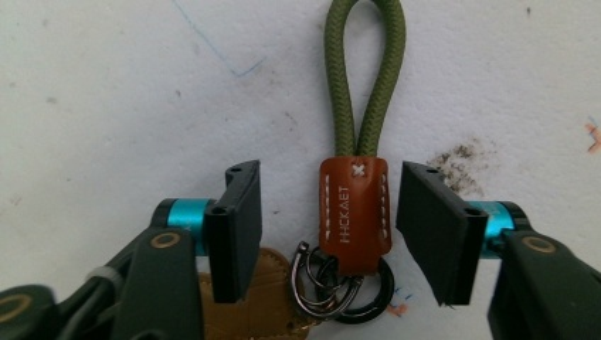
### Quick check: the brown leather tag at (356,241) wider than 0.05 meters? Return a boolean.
false

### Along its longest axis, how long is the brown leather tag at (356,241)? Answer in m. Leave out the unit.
0.039

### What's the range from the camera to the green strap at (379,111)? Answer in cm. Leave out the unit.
10.8

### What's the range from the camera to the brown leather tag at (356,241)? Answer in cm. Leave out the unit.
10.0

